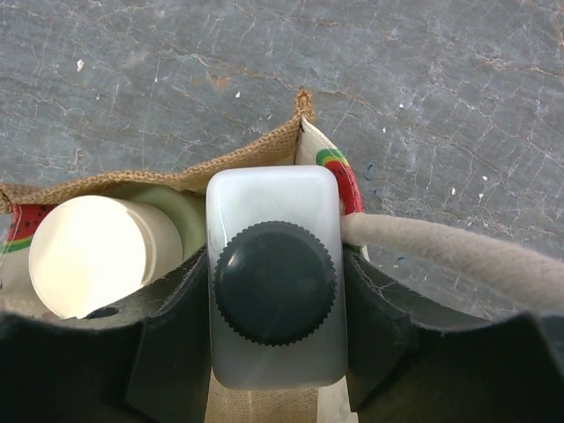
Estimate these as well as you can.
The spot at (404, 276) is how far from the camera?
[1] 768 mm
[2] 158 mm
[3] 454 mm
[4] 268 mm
[4]
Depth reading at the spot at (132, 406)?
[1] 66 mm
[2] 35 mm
[1]
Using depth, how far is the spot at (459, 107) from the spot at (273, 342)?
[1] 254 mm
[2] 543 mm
[1]
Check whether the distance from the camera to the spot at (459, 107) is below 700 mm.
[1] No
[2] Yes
[2]
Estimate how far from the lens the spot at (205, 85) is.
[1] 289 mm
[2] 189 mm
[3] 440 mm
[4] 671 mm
[1]
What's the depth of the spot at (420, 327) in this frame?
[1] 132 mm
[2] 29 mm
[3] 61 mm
[3]
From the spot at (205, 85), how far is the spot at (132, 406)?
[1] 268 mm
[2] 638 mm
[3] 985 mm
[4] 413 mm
[1]
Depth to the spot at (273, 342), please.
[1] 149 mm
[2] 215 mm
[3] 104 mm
[3]
